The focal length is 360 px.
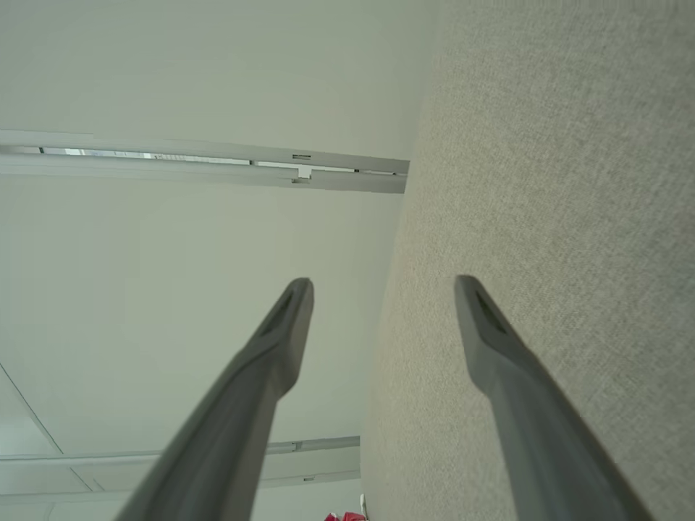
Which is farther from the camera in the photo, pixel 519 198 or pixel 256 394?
pixel 519 198

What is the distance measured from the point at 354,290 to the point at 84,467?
40.71 inches

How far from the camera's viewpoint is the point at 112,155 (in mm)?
652

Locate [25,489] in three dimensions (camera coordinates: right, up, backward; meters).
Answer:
(-1.047, -0.745, -1.164)

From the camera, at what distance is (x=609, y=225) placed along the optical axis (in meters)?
0.127

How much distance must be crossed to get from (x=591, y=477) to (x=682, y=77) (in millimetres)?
124

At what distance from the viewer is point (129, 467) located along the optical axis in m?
1.152

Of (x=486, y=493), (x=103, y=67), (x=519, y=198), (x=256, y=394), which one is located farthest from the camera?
(x=103, y=67)

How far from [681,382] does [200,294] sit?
855 mm

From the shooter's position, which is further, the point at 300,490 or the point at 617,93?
the point at 300,490

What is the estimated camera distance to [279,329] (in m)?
0.087

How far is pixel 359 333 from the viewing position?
98.7 cm

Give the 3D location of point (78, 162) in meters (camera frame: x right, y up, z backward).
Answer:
(-0.469, 0.172, -0.639)

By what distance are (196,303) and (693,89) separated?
0.890 m

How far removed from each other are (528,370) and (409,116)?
687 mm

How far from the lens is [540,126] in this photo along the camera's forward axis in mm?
165

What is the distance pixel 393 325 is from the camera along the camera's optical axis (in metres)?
0.420

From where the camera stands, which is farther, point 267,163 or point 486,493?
point 267,163

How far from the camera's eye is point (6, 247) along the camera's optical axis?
0.710m

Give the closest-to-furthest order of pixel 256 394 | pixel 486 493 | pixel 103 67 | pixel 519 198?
pixel 256 394, pixel 519 198, pixel 486 493, pixel 103 67

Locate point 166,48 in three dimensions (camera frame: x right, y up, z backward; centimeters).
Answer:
(-28.9, 34.1, -57.9)

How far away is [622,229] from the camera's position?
0.400 feet

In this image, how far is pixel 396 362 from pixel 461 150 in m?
0.246
